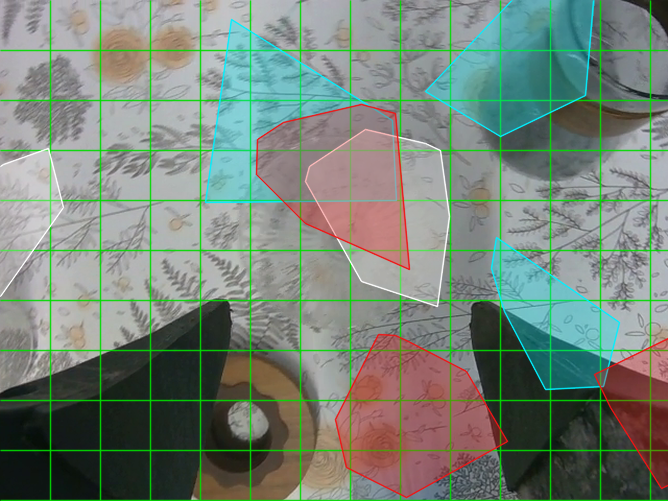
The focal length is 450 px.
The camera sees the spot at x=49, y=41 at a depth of 0.334 m.
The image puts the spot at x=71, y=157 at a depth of 0.330 m.
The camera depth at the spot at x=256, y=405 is 0.281 m.
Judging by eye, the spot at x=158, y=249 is 0.320 m from the camera.
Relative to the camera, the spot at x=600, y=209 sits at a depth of 0.279 m.
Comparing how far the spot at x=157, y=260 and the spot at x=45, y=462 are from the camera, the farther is the spot at x=157, y=260.
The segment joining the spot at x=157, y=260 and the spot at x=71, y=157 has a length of 0.099 m.
